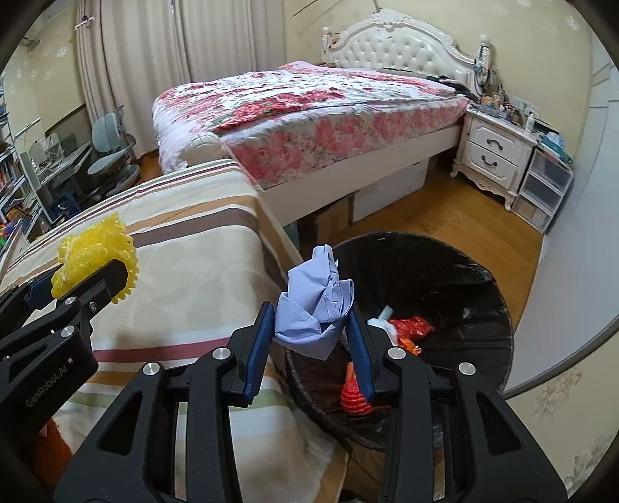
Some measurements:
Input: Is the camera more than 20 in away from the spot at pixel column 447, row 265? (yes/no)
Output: No.
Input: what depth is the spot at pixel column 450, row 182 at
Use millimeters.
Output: 1440 mm.
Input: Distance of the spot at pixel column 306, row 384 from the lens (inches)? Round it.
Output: 8 in.
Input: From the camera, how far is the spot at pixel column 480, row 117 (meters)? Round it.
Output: 1.05 m.
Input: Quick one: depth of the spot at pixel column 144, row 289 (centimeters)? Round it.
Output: 18 cm.
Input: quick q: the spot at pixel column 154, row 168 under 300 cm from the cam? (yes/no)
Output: Yes.
